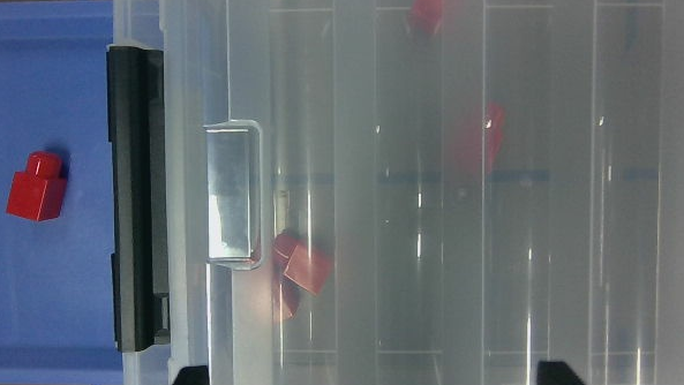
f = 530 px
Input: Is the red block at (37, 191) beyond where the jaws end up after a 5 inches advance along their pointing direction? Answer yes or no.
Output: yes
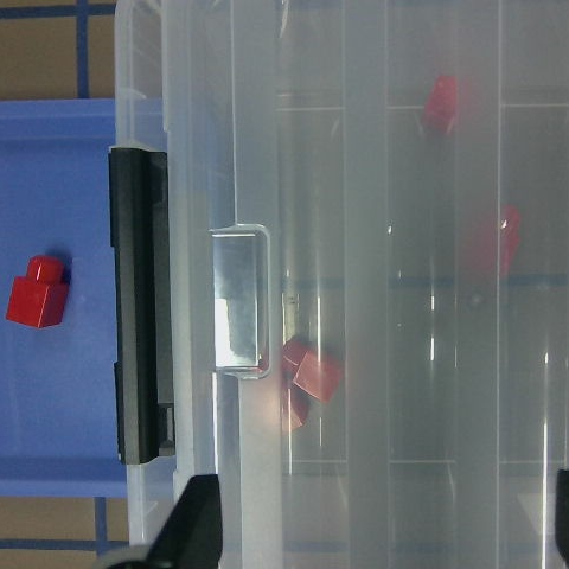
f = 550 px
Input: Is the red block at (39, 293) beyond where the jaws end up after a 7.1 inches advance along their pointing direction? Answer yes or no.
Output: yes
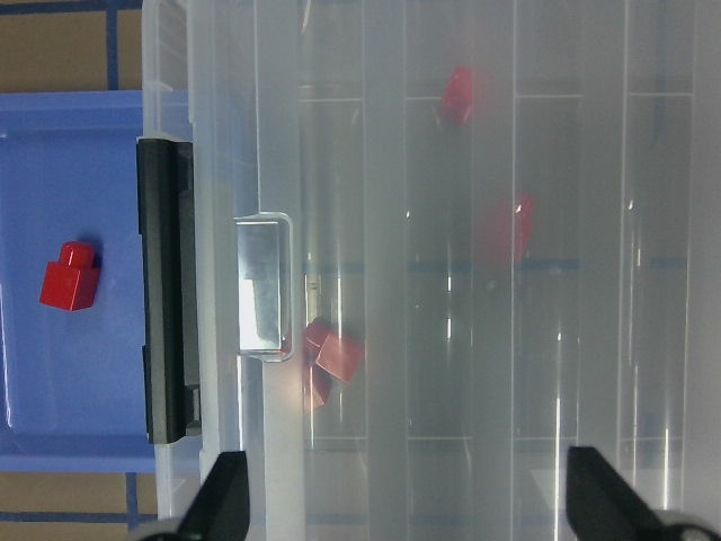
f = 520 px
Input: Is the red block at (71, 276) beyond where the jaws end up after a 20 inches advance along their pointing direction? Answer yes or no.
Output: no
